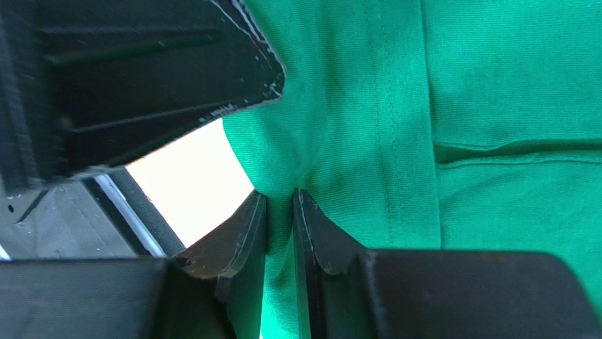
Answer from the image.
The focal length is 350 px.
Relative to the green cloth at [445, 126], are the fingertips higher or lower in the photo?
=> lower
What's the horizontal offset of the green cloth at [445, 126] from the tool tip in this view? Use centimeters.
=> 6.5 to the right
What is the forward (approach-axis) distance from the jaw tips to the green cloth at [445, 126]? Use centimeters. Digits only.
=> 1.2
